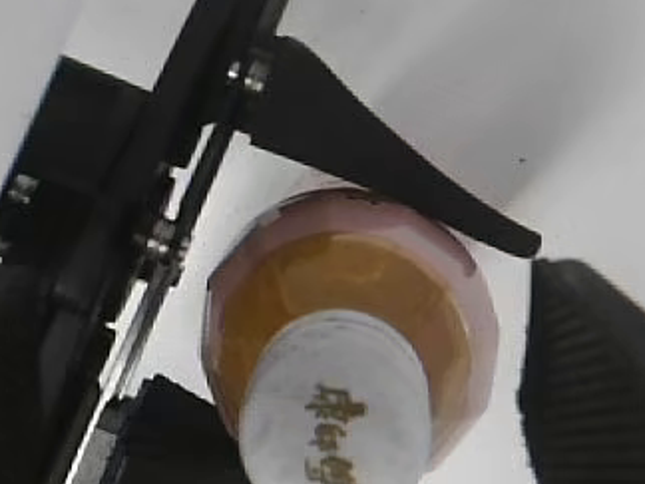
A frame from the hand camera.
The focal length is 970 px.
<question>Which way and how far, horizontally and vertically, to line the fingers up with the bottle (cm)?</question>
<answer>1.0 centimetres right; 1.8 centimetres down.</answer>
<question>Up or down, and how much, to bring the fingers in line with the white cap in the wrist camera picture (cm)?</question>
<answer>2.5 centimetres down.</answer>
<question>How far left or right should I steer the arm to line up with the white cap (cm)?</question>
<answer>0.8 centimetres right.</answer>
